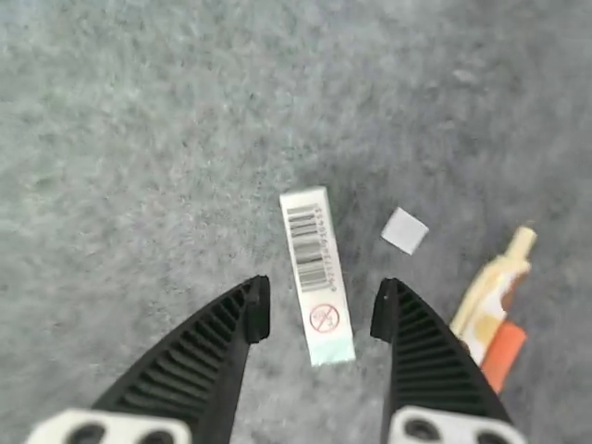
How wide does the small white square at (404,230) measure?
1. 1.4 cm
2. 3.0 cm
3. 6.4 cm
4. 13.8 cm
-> 1. 1.4 cm
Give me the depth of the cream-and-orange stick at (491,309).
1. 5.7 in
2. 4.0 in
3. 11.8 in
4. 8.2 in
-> 1. 5.7 in
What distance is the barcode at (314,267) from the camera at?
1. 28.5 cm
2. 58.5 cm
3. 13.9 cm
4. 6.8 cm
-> 3. 13.9 cm
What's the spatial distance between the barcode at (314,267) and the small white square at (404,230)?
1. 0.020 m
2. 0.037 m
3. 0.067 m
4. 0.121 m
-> 2. 0.037 m
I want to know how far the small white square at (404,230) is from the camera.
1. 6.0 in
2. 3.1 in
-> 1. 6.0 in
